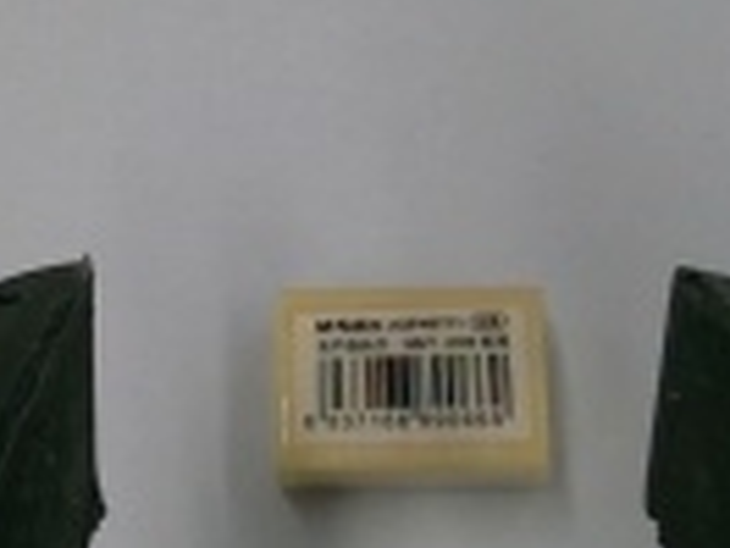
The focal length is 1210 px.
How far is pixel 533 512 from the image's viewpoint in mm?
150

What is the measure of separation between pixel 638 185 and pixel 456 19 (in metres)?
0.036

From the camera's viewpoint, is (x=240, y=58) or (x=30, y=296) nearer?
(x=30, y=296)

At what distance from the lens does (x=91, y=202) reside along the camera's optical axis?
166 millimetres

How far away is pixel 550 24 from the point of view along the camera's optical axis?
0.576 feet

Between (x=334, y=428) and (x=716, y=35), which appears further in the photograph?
(x=716, y=35)

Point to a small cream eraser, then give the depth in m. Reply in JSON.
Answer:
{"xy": [406, 395], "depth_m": 0.142}

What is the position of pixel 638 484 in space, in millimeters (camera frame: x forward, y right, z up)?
(151, 33, -26)

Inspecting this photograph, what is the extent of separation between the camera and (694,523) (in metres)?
0.098

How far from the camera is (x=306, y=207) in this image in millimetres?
165

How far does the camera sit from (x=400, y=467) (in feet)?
0.461

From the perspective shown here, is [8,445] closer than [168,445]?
Yes

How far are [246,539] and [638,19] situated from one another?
9.2cm

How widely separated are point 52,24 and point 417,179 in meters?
0.060

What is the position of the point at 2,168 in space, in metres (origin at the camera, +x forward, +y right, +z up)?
(0.168, -0.052, 0.015)

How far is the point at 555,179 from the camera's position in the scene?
0.546ft

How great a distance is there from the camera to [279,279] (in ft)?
0.529

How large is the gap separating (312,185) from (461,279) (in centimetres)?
2.4
